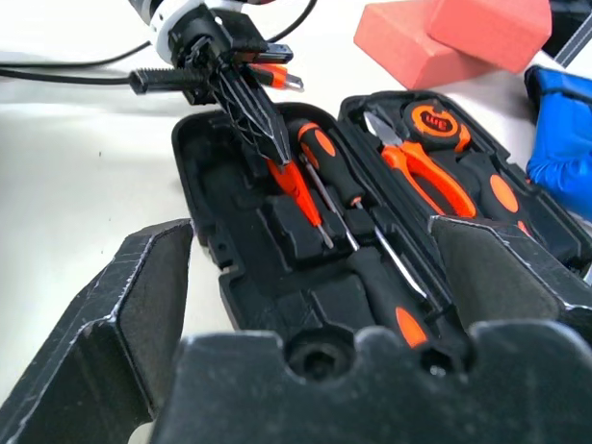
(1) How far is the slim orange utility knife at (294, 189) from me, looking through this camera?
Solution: 267 mm
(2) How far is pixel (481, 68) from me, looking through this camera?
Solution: 467 mm
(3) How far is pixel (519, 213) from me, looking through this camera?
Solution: 288 mm
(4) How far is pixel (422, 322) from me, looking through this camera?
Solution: 229 mm
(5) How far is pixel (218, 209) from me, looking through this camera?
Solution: 254 mm
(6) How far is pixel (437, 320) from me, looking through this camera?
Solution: 233 mm
